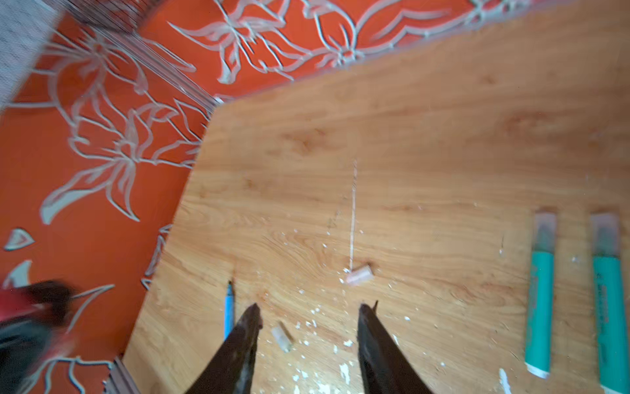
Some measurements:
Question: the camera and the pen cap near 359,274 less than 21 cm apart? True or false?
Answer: false

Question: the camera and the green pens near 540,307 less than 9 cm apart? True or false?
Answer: false

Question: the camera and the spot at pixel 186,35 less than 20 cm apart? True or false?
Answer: false

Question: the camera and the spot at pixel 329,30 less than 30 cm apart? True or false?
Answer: false

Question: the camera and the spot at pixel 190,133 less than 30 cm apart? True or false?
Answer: false

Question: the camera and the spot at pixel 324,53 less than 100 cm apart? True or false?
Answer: true

